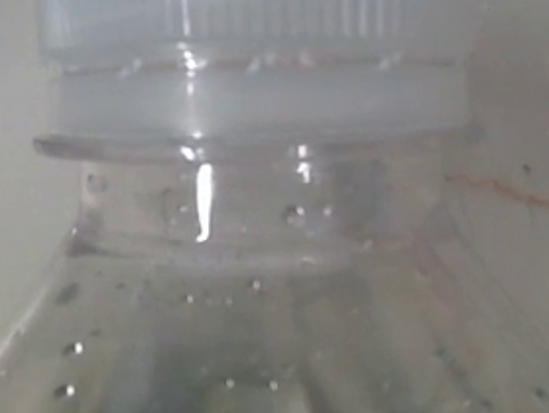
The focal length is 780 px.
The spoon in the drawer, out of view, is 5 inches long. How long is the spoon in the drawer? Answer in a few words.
5 inches
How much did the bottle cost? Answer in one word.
Unknown
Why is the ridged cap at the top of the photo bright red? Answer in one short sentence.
The cap isn't red; it's a pale whitish colour.
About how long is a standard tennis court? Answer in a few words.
About 24 metres
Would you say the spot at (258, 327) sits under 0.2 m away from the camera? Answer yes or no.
yes
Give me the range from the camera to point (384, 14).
Roughly 0.091 m.
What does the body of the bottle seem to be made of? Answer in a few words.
Clear plastic
